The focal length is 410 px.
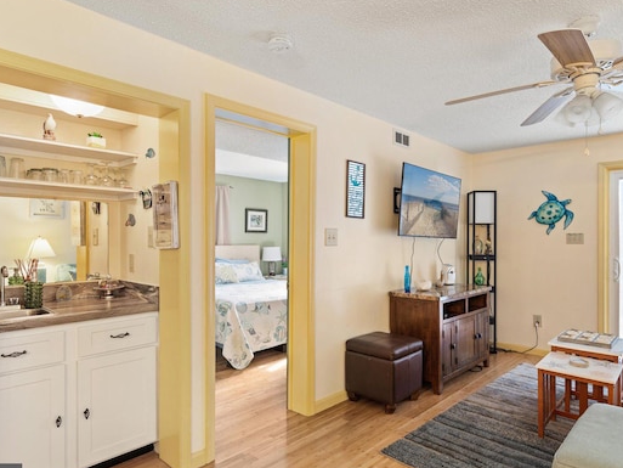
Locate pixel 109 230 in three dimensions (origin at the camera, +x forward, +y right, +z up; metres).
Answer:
(3.12, -1.51, 0.03)

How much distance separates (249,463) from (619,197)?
168 inches

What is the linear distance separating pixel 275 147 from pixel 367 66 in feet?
6.83

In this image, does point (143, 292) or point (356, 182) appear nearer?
point (143, 292)

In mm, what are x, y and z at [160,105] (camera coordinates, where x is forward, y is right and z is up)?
(2233, -812, 697)

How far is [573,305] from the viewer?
14.1ft

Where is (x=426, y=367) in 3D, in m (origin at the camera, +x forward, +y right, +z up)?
(3.44, 0.99, -1.14)

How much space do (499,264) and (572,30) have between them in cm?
378

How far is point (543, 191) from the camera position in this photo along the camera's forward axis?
4532mm

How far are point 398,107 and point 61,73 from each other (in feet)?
7.69

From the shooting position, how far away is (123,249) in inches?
120

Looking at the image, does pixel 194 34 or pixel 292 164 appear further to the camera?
pixel 292 164

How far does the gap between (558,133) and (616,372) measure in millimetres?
2541

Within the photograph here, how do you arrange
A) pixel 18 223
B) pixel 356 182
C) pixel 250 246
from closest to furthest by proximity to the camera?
pixel 18 223 → pixel 356 182 → pixel 250 246

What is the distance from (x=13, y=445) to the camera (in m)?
1.97

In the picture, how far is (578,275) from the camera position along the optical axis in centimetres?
426

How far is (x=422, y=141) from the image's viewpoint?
13.7 feet

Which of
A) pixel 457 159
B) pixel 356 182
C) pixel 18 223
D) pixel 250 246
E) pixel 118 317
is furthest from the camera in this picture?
pixel 250 246

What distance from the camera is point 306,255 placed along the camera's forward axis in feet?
10.1

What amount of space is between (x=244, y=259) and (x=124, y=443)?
4.71m

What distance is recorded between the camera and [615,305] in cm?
407

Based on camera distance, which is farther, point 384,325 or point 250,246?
point 250,246

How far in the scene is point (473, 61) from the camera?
2.42 m
